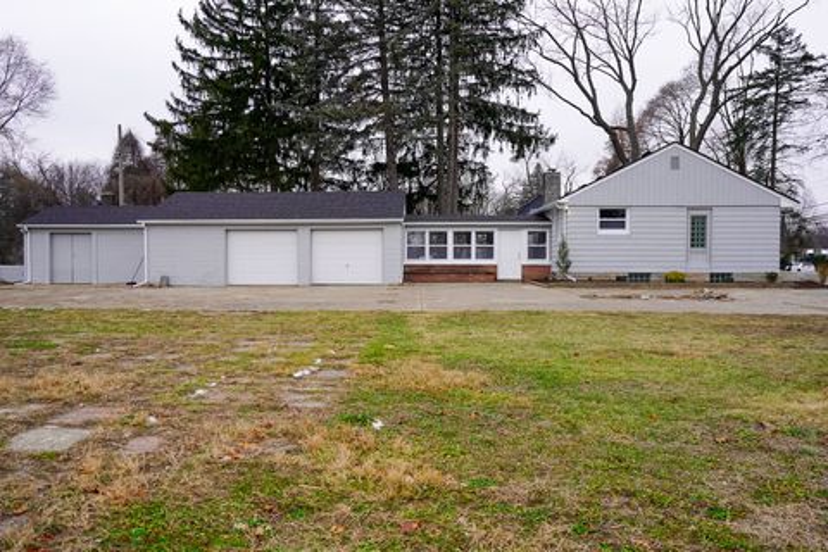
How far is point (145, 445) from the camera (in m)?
3.551
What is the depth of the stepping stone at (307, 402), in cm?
469.9
